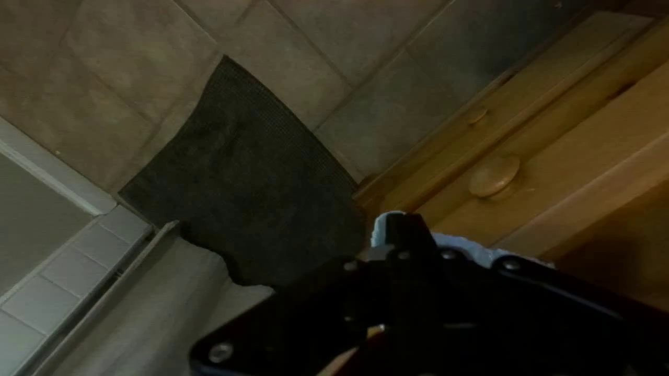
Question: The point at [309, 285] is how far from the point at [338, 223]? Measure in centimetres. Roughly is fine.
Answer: Approx. 103 cm

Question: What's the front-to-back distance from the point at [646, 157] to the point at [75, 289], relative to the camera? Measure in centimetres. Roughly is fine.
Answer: Approx. 70 cm

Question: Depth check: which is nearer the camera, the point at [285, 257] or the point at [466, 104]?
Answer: The point at [466, 104]

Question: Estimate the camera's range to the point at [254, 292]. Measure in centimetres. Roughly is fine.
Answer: Approx. 118 cm

